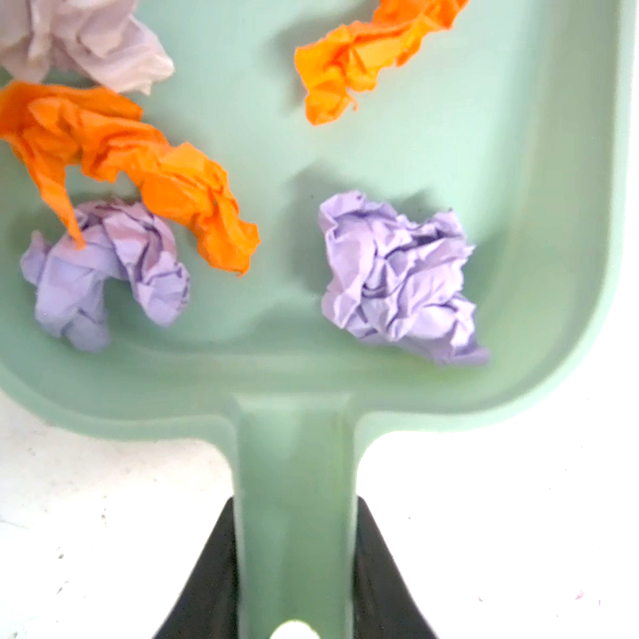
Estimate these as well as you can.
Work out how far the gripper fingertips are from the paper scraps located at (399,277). ~65 mm
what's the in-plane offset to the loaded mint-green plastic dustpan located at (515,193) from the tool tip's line 60 mm right / 72 mm up
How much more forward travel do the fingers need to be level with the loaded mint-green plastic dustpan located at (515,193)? ~39 mm
